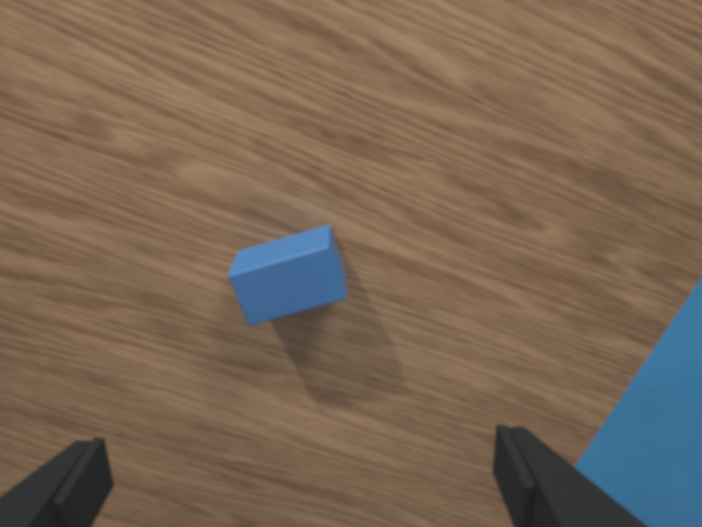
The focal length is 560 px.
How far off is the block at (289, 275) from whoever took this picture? 22.0 cm
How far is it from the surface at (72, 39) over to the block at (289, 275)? 12.3 cm
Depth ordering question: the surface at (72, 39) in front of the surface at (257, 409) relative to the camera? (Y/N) Y
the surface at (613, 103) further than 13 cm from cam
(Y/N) Y
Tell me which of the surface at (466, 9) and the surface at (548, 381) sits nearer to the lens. the surface at (466, 9)
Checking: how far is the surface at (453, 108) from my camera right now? 22.9 cm
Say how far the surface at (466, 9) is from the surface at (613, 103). 7.1 cm
